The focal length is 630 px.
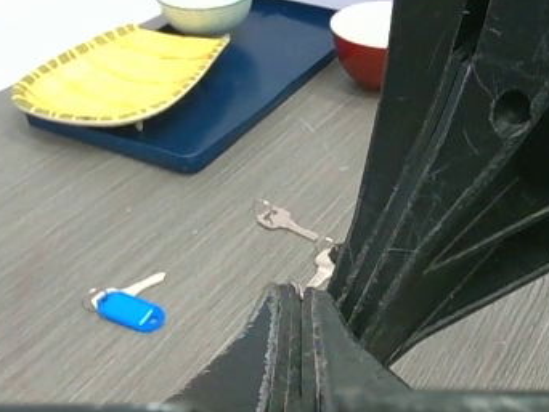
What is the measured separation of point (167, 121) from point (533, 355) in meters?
0.39

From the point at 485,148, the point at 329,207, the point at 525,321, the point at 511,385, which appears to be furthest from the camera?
the point at 329,207

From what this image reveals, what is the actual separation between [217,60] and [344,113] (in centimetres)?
17.8

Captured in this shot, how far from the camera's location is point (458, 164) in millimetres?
140

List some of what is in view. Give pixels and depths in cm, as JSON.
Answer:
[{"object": "plain silver key", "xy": [281, 220], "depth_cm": 49.1}, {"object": "blue-headed key", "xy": [129, 310], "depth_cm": 42.0}]

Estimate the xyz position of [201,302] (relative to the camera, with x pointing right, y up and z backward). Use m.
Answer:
(-0.049, -0.065, -0.428)

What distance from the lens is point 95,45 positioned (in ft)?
2.27

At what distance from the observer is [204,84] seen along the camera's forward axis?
26.26 inches

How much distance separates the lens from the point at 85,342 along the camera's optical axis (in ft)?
1.33

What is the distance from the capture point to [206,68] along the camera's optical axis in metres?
0.63

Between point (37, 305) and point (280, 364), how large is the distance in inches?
14.73

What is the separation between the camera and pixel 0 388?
380 millimetres

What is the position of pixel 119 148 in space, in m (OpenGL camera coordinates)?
(-0.137, 0.051, -0.571)

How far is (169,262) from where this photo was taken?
0.46 m

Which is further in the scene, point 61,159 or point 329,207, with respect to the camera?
point 61,159

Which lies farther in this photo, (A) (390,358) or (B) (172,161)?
(B) (172,161)

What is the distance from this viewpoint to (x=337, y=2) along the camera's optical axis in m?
0.84

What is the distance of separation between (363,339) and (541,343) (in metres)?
0.28
